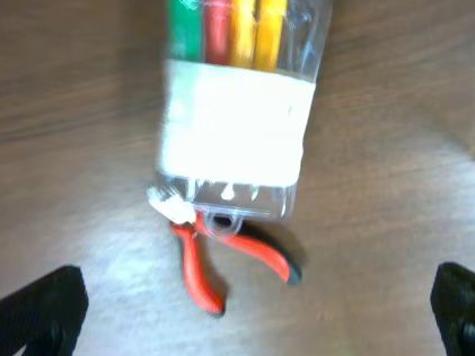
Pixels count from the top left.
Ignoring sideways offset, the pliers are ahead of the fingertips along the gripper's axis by 4.1 inches.
